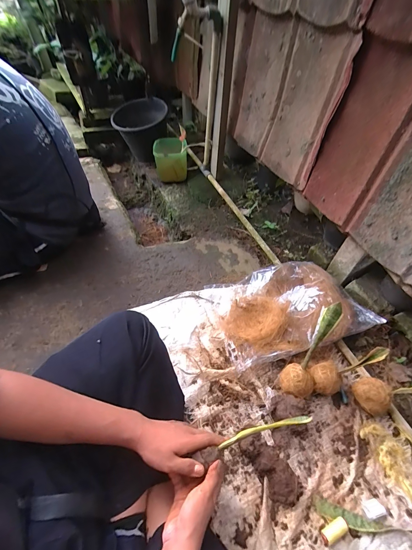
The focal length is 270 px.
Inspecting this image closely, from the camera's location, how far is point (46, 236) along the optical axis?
0.863m

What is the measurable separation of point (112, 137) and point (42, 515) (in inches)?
62.19

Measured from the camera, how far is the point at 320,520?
55.3cm

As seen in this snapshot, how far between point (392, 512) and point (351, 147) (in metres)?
0.842

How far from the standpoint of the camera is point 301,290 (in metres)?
0.839

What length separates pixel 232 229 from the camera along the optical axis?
1121mm

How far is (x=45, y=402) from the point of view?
1.219ft

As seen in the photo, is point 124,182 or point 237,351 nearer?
point 237,351

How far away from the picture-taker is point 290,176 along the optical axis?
899 millimetres

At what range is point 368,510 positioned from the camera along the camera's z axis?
565 mm

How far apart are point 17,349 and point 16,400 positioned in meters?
0.496

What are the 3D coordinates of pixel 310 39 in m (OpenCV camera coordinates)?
(0.276, -0.625, 0.706)

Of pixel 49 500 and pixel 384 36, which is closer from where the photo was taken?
pixel 49 500

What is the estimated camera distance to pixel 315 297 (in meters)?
0.810

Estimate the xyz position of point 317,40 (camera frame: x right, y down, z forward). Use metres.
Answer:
(0.287, -0.606, 0.687)

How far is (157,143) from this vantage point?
133.0cm

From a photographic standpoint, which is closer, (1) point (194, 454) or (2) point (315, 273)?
(1) point (194, 454)

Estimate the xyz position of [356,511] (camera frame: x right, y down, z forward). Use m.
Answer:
(0.321, 0.505, 0.568)

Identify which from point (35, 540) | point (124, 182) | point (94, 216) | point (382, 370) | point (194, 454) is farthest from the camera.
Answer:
point (124, 182)

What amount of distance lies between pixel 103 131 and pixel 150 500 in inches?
61.49

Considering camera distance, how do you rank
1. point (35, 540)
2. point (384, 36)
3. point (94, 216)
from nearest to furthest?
point (35, 540) → point (384, 36) → point (94, 216)

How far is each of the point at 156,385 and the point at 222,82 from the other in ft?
3.503

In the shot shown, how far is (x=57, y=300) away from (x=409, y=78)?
104.6cm
